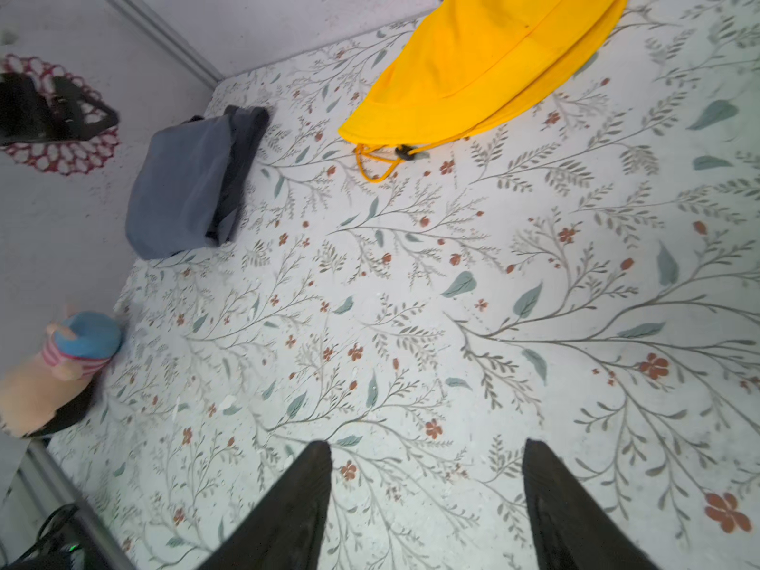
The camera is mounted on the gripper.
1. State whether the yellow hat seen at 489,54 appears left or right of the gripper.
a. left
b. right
b
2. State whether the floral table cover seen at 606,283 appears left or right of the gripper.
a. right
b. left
a
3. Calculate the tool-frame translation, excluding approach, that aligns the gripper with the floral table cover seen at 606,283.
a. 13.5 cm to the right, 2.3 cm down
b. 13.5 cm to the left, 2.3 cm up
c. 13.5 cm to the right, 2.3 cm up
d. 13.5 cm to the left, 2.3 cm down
a
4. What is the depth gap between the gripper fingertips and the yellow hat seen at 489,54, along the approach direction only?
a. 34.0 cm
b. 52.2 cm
a
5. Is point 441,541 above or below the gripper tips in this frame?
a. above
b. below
b
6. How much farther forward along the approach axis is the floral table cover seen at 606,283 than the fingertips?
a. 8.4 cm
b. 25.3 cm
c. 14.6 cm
c
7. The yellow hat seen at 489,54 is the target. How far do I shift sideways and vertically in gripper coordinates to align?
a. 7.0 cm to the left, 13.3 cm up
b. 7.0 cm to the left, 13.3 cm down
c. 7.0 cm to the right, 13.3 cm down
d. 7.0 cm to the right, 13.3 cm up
d
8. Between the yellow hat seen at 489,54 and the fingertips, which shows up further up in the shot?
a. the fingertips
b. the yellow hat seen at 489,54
b
